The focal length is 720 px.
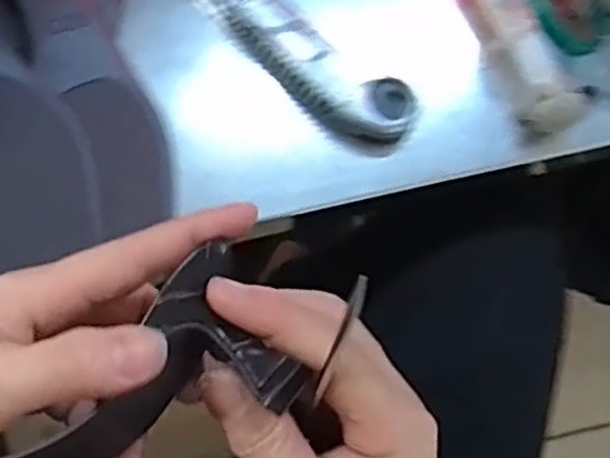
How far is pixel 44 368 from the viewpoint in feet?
0.703

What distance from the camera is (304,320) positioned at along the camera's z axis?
24.7cm

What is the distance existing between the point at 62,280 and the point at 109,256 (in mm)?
18

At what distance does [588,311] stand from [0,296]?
1138 millimetres

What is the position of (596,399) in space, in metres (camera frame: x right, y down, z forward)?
(0.448, 0.263, 1.221)

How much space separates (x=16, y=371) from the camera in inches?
8.35

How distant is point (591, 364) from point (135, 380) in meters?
1.135

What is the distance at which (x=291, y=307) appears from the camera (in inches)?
9.75

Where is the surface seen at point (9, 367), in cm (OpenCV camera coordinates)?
(-9.0, 4.2, 21.2)

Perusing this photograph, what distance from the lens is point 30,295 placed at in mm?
231

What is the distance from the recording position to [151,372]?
22.1 centimetres

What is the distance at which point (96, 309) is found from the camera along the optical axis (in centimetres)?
24.5

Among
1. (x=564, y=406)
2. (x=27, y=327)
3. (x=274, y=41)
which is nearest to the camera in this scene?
(x=27, y=327)

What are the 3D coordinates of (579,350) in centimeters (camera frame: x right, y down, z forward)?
(42.8, 19.0, 123.1)

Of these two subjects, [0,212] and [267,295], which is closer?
[267,295]

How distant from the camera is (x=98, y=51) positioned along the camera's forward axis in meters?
0.377

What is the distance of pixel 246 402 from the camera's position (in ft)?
0.808

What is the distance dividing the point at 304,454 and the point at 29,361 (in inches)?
3.91

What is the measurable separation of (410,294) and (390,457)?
20.7cm

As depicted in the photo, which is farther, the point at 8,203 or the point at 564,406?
the point at 564,406

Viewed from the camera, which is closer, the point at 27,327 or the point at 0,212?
the point at 27,327

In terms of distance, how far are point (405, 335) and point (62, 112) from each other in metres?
0.241

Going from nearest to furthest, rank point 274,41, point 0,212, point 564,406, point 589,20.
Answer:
point 0,212
point 274,41
point 589,20
point 564,406
